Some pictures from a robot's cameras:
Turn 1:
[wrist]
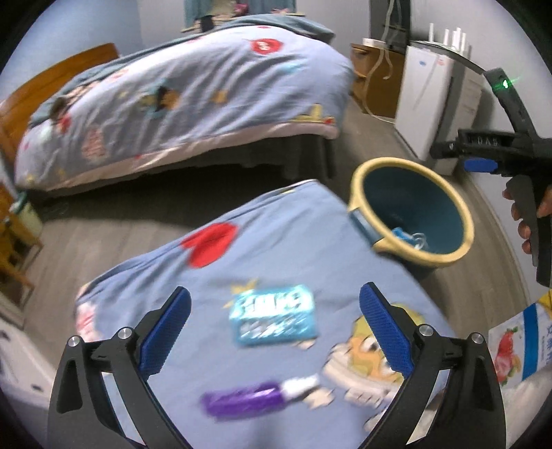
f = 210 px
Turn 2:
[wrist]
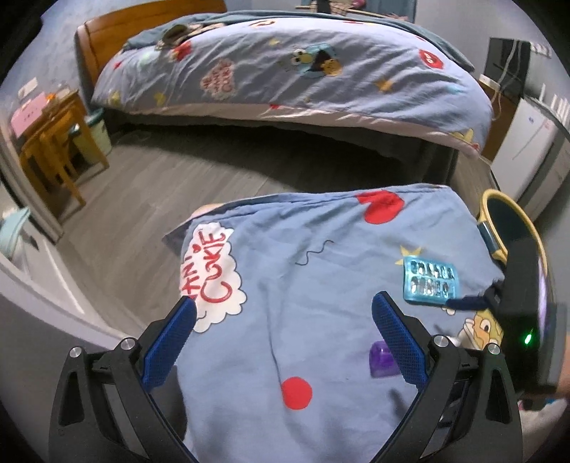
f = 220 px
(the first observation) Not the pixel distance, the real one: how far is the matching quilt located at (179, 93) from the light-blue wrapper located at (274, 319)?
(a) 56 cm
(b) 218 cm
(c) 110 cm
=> (a) 56 cm
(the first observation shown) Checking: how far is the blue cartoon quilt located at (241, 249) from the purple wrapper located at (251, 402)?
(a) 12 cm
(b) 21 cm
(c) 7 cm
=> (b) 21 cm
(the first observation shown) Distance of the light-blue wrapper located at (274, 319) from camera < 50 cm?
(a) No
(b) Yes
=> (b) Yes
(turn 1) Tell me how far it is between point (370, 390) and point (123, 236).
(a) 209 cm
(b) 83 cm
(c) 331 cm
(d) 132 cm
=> (b) 83 cm
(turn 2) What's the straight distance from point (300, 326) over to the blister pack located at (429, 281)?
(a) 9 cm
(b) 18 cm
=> (b) 18 cm
